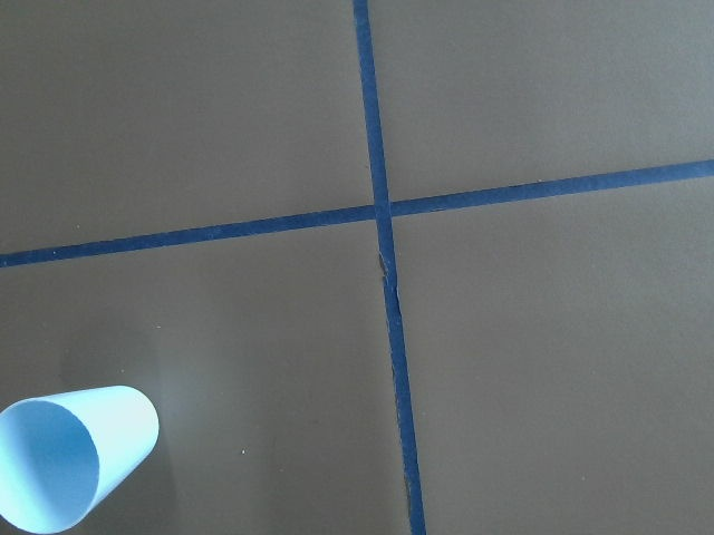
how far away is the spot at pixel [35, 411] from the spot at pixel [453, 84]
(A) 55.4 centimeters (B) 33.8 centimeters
B
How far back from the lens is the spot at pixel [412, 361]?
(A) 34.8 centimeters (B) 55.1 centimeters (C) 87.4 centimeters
A
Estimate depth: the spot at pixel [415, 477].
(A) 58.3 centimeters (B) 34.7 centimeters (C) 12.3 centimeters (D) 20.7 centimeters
B
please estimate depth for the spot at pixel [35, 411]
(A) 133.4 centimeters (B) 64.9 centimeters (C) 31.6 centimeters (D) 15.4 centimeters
C
